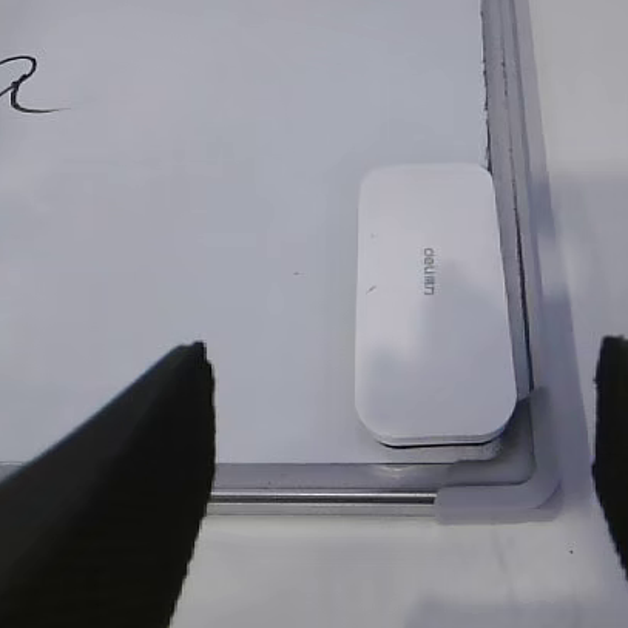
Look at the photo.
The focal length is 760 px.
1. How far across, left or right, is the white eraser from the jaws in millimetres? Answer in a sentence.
The sideways correction needed to align the end effector with the white eraser is 17 mm right.
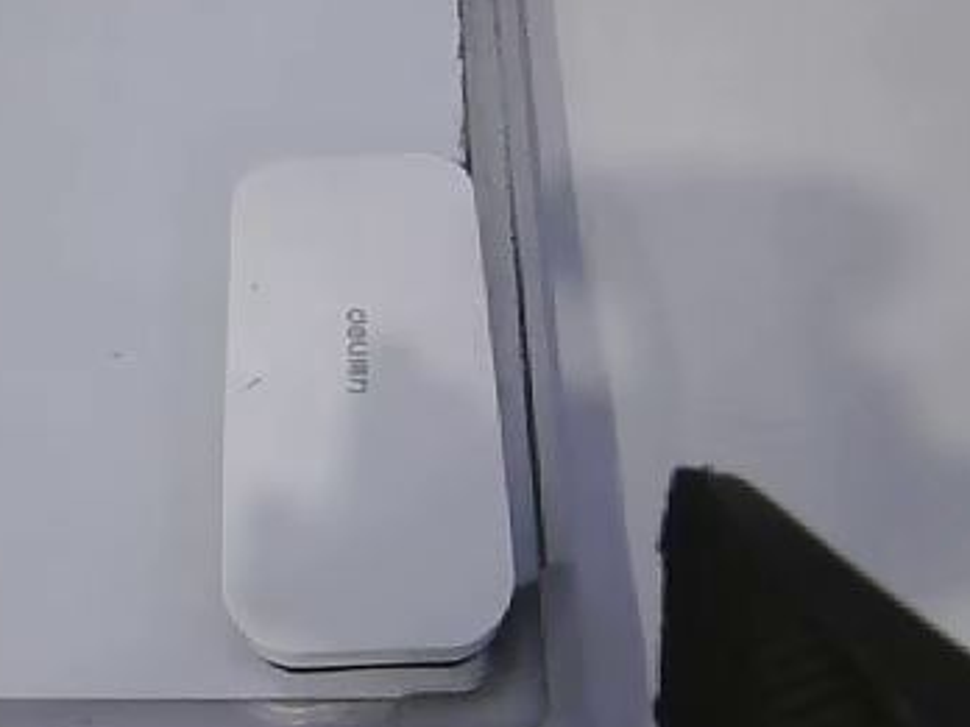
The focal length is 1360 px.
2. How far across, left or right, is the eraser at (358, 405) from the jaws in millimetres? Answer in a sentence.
The sideways correction needed to align the end effector with the eraser at (358, 405) is 14 mm right.
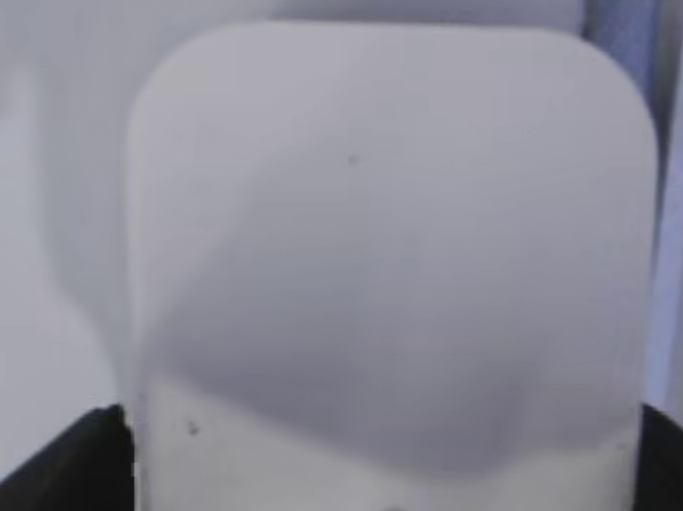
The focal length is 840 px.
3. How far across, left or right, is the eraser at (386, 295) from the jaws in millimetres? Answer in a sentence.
The sideways correction needed to align the end effector with the eraser at (386, 295) is 3 mm right.
